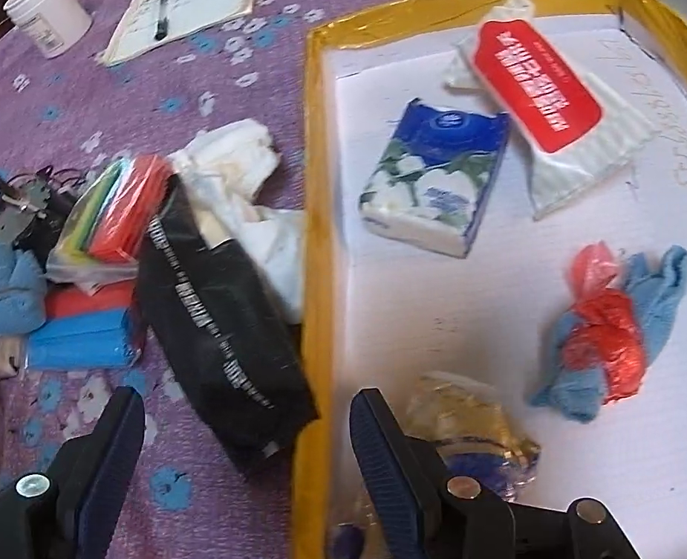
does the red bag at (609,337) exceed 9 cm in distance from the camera yes
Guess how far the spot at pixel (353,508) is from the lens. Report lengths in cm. 15.1 cm
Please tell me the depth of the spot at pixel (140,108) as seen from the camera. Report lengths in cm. 33.3 cm
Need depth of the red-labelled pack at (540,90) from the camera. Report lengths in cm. 19.4 cm
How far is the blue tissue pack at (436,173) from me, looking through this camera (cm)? 19.3 cm
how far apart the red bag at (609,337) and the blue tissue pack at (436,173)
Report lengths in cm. 10.0 cm
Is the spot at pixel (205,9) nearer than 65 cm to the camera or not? yes
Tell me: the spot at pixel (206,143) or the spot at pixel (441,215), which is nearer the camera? the spot at pixel (441,215)
